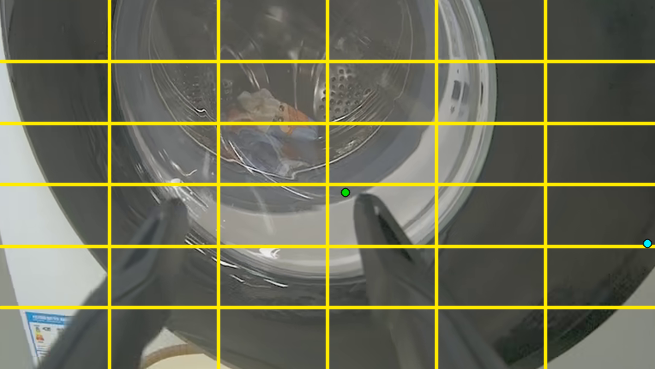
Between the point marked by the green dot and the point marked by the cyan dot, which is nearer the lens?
the point marked by the cyan dot
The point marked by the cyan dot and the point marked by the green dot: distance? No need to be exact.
239mm
